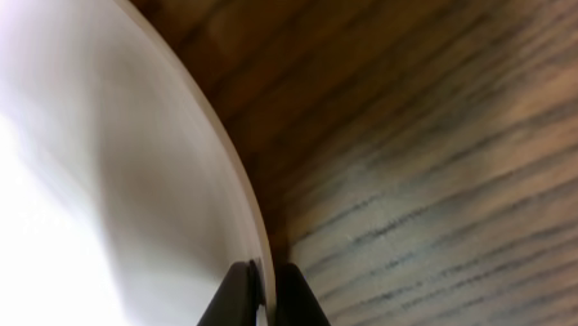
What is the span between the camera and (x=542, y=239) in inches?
3.90

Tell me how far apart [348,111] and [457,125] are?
0.074ft

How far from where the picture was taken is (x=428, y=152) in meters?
0.090

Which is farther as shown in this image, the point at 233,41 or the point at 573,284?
the point at 573,284

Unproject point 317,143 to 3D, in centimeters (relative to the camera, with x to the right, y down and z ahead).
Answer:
(0.6, -0.4, 8.9)

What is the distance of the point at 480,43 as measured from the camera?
79 millimetres

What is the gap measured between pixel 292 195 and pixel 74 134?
0.162 ft

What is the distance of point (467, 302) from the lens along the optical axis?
0.107 m

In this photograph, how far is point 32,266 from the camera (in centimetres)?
10.4

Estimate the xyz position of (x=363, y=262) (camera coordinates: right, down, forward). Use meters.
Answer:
(0.018, 0.023, 0.103)

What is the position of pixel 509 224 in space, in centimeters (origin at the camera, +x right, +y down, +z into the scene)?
(4.9, 1.4, 9.7)

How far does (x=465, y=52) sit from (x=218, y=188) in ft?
0.186

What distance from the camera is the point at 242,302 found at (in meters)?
0.074

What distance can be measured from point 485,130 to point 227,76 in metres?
0.054

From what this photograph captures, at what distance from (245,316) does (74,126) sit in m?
0.053

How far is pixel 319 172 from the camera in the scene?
0.302ft

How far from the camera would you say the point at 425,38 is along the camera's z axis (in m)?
0.079

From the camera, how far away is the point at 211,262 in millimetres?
100
